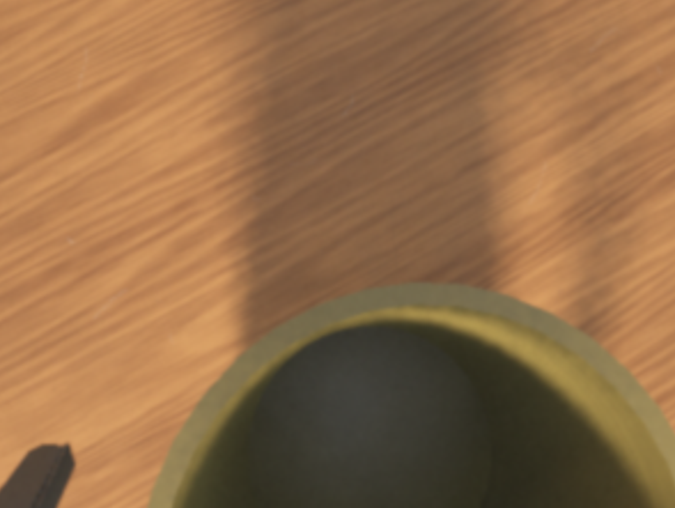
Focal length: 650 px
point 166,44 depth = 20 cm.
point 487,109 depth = 20 cm.
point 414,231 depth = 20 cm.
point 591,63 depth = 21 cm.
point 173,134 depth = 20 cm.
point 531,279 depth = 20 cm.
